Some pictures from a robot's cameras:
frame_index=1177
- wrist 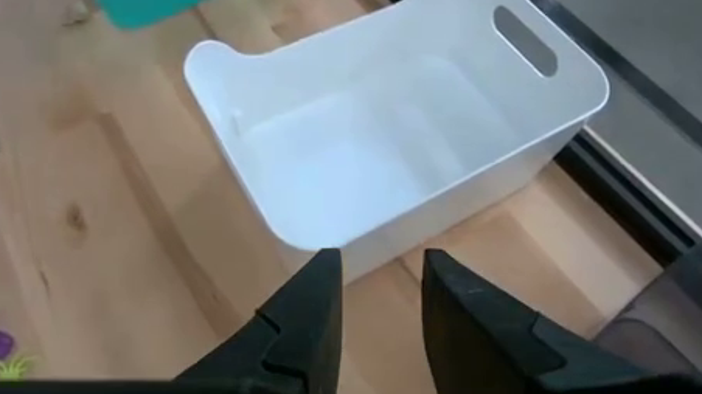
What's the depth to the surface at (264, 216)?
The distance from the camera to the surface at (264, 216) is 0.211 m.
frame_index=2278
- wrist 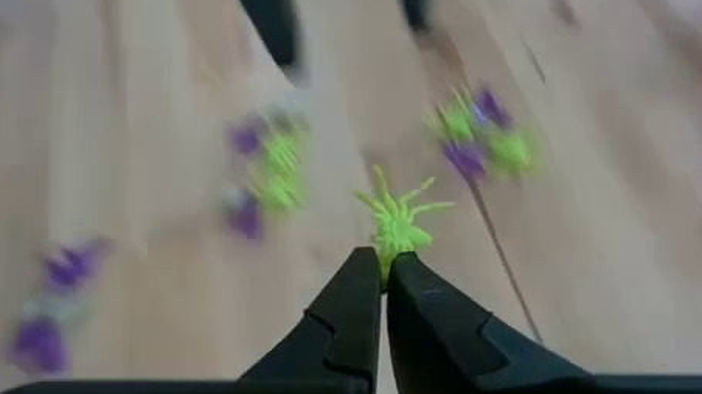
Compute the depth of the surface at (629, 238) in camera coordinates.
The surface at (629, 238) has a depth from the camera of 0.212 m.
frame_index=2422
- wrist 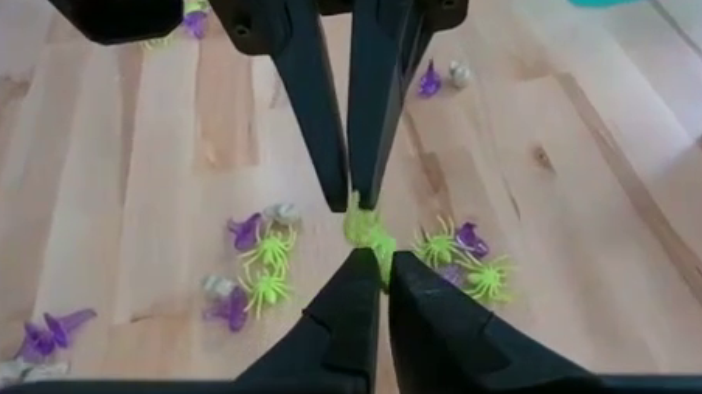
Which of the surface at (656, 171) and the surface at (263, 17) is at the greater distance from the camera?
Measured from the camera, the farther of the surface at (656, 171) and the surface at (263, 17) is the surface at (656, 171).
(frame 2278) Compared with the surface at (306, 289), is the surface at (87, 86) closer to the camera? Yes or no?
No
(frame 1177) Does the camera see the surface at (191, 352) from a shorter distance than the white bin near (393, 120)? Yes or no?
Yes
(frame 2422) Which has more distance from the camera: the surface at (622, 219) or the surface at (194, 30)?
Comparing the surface at (622, 219) and the surface at (194, 30), the more distant object is the surface at (194, 30).
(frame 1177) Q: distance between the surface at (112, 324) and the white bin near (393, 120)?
The actual distance between the surface at (112, 324) and the white bin near (393, 120) is close to 0.210 m.
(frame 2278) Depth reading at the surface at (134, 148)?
The z-distance from the camera to the surface at (134, 148) is 0.289 m.
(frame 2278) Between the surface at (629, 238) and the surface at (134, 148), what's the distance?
The actual distance between the surface at (629, 238) and the surface at (134, 148) is close to 0.258 m.
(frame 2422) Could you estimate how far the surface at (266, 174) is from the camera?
The scene depth at the surface at (266, 174) is 0.316 m.
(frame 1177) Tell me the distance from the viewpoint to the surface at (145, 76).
From where the picture was taken, the surface at (145, 76) is about 0.352 m away.
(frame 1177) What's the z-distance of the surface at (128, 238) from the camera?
The surface at (128, 238) appears at a camera distance of 0.292 m.
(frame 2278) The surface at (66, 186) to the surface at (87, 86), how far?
The direct distance between the surface at (66, 186) and the surface at (87, 86) works out to 0.074 m.
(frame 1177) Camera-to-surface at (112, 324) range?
Measured from the camera, the surface at (112, 324) is 0.266 m away.
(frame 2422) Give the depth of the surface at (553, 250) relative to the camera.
The distance from the camera to the surface at (553, 250) is 0.269 m.
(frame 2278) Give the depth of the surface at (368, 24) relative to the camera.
Measured from the camera, the surface at (368, 24) is 0.295 m away.
